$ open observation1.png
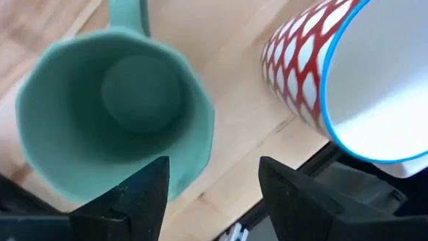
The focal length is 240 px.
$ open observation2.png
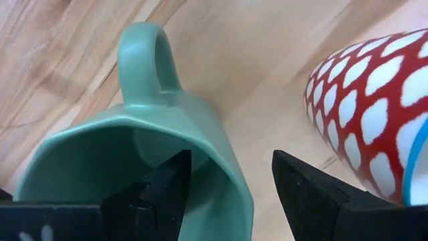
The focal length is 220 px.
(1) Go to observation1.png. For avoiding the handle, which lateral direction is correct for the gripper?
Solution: right
